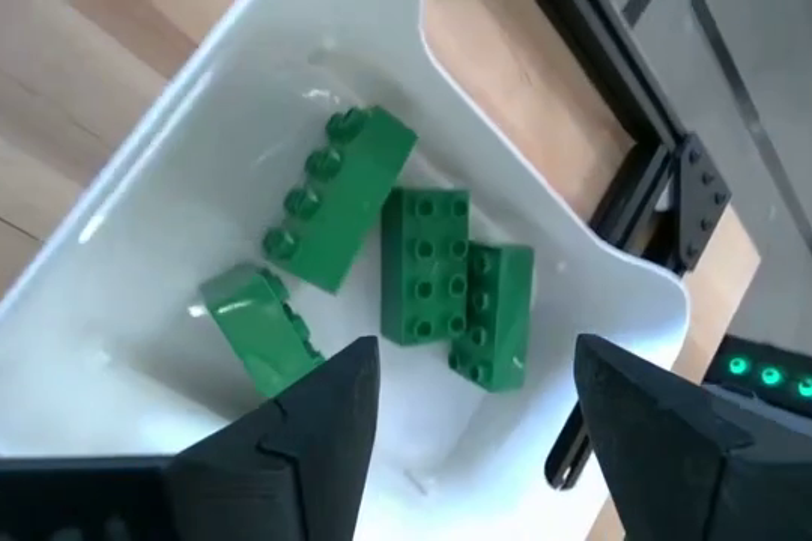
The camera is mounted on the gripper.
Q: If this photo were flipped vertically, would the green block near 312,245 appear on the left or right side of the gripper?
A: Left.
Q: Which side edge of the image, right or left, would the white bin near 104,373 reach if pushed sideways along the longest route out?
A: Right.
